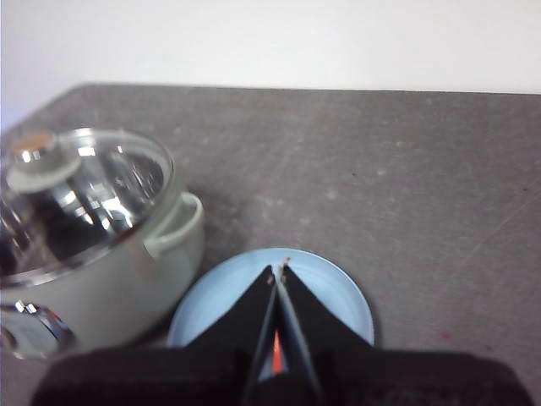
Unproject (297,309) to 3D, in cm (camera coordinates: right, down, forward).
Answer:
(0.5, 2.7, 9.7)

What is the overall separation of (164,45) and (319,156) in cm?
48.4

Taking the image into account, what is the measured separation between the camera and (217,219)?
0.535 metres

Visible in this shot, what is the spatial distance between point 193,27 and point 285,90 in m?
0.233

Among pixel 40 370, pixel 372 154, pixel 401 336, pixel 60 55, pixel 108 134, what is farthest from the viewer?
pixel 60 55

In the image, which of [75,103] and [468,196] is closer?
[468,196]

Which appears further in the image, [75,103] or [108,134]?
[75,103]

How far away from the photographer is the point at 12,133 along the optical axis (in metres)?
0.829

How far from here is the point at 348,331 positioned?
0.088m

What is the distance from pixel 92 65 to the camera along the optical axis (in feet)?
3.136

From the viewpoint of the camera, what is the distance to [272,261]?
0.445m

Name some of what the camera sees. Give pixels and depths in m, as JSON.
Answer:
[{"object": "plate", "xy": [219, 297], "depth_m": 0.429}]

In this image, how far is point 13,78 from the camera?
1064mm

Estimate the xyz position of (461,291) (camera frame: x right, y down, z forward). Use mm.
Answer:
(192, 93, 400)

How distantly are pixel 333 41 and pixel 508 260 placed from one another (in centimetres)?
50.4

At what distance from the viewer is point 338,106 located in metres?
0.733

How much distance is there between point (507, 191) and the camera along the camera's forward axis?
499 millimetres

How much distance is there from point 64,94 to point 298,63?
60.3 cm
